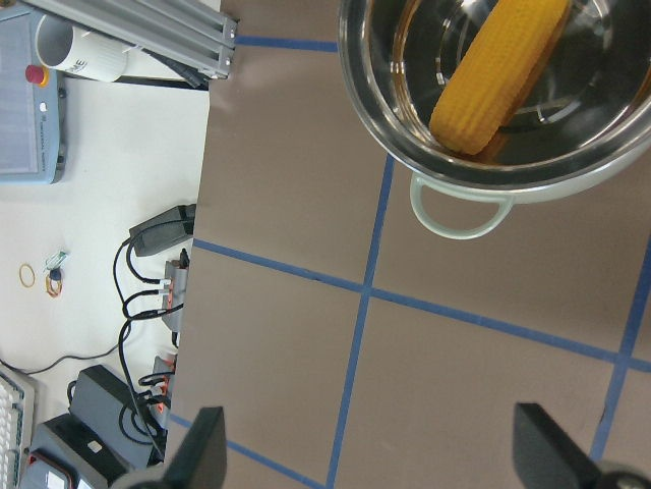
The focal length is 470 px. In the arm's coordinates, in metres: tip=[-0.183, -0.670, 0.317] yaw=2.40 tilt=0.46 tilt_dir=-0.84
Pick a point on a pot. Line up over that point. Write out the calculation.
Pot: pixel (545, 165)
Spot straight below the gripper: (490, 287)
Gap right in the picture ~ 0.050 m
Gap up in the picture ~ 0.098 m
Picture right, in the arm's axes = (cos(yaw), sin(yaw)) = (cos(2.40), sin(2.40)) = (-0.737, 0.675)
Picture up, in the arm's axes = (-sin(yaw), cos(yaw)) = (-0.675, -0.737)
Move = gap right * picture right + gap up * picture up = 0.050 * (-0.737, 0.675) + 0.098 * (-0.675, -0.737) = (-0.103, -0.038) m
Goal = tip + move = (-0.183, -0.670) + (-0.103, -0.038) = (-0.286, -0.708) m
Length of the move = sqrt((-0.103)**2 + (-0.038)**2) = 0.110 m
Lined up already (within 0.02 m)? 0.110 >= 0.02, so no
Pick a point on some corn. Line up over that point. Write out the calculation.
Corn: pixel (498, 71)
Spot straight below the gripper: (490, 287)
Gap right in the picture ~ 0.016 m
Gap up in the picture ~ 0.173 m
Picture right, in the arm's axes = (cos(yaw), sin(yaw)) = (cos(2.40), sin(2.40)) = (-0.737, 0.675)
Picture up, in the arm's axes = (-sin(yaw), cos(yaw)) = (-0.675, -0.737)
Move = gap right * picture right + gap up * picture up = 0.016 * (-0.737, 0.675) + 0.173 * (-0.675, -0.737) = (-0.129, -0.117) m
Goal = tip + move = (-0.183, -0.670) + (-0.129, -0.117) = (-0.312, -0.787) m
Length of the move = sqrt((-0.129)**2 + (-0.117)**2) = 0.174 m
Lined up already (within 0.02 m)? 0.174 >= 0.02, so no
